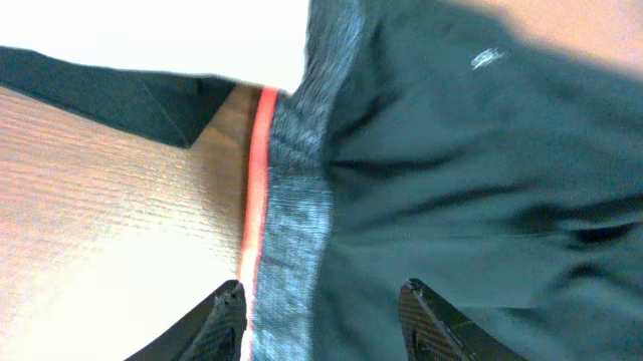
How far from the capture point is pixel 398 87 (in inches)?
8.80

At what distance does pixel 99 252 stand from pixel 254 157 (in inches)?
3.85

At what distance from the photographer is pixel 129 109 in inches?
6.78

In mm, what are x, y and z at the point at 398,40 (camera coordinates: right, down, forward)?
(52, -98, 226)

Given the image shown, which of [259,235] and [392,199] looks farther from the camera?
[392,199]

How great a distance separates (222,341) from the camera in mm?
76

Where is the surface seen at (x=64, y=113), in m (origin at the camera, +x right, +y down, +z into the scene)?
(-0.136, -0.035, 0.169)

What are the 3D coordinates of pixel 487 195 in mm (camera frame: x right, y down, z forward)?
(124, 10, 247)

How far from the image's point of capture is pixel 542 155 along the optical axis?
0.27m

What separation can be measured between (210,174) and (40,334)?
0.388 ft

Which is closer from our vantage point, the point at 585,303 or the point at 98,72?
the point at 98,72

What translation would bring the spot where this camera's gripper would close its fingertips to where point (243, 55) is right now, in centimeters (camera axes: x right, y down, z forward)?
(-3.2, -8.5, 3.8)

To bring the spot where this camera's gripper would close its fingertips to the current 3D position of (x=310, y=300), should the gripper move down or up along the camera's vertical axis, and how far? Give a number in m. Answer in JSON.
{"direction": "down", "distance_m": 0.041}

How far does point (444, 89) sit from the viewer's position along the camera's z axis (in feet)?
0.78

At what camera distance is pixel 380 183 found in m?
0.22

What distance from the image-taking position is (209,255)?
0.19 meters

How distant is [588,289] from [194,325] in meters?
0.34

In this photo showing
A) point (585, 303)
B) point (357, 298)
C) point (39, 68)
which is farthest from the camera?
point (585, 303)

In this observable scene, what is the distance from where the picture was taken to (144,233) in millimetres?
181

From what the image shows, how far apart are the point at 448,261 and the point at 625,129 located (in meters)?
0.22

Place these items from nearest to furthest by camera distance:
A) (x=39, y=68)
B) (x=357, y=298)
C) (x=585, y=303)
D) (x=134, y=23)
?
(x=134, y=23) → (x=39, y=68) → (x=357, y=298) → (x=585, y=303)

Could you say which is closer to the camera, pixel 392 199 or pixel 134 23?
pixel 134 23

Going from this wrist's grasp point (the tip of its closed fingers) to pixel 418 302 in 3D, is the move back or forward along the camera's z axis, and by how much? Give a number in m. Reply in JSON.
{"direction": "back", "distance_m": 0.018}

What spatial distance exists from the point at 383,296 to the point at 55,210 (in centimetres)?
19.6

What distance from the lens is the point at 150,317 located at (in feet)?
0.60

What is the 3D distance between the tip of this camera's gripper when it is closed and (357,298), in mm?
127
